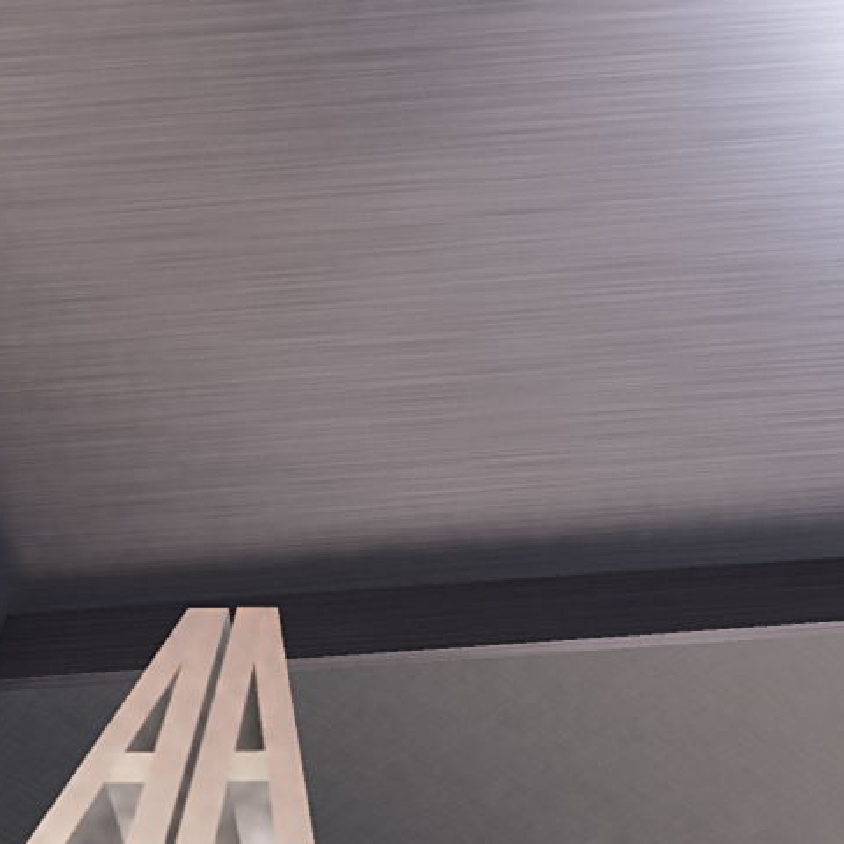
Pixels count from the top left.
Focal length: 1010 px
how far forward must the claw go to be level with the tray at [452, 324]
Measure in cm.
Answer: approximately 12.9 cm
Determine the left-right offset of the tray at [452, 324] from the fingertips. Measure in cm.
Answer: right: 2.8 cm
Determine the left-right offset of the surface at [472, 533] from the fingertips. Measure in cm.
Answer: right: 3.3 cm
